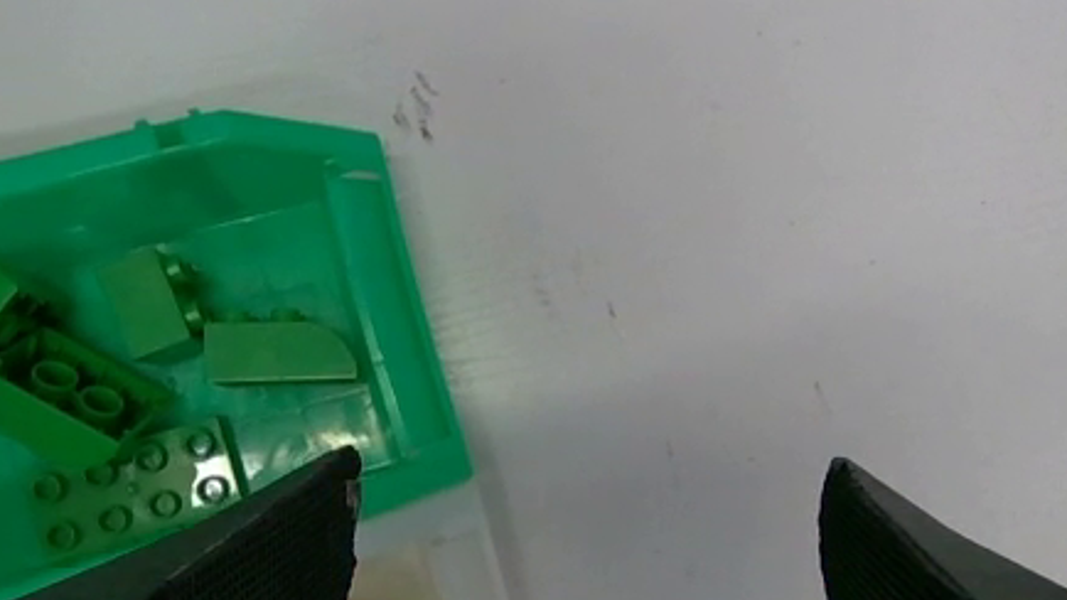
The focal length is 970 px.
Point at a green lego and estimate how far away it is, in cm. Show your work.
Position in the image: (148, 288)
Opposite edges: (135, 252), (179, 356)
Apparent size = √((179 - 135)² + (356 - 252)²) = 113 px
Physical size ≈ 3.5 cm
Depth = focal length · physical size / apparent size = 970 · 3.5 / 113 = 30.0 cm
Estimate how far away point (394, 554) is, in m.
0.34
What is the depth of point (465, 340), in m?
0.35
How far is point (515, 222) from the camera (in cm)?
35.8
